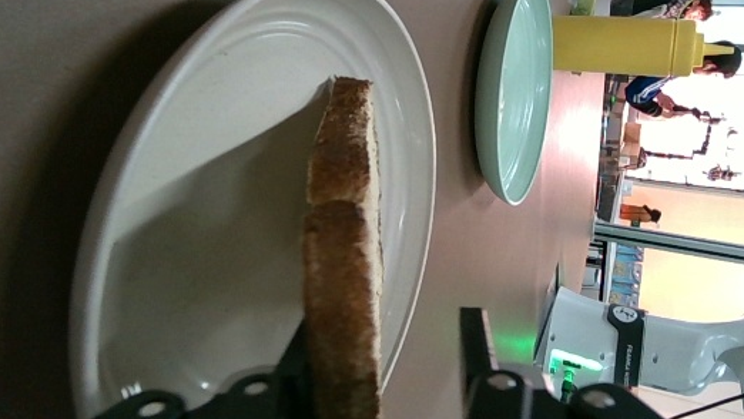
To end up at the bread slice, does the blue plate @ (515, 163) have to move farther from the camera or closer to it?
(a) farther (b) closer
(b)
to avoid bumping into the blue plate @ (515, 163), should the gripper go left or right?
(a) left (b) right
(a)
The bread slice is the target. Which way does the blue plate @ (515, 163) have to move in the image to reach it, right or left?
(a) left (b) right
(a)
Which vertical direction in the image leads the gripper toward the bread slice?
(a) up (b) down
(a)
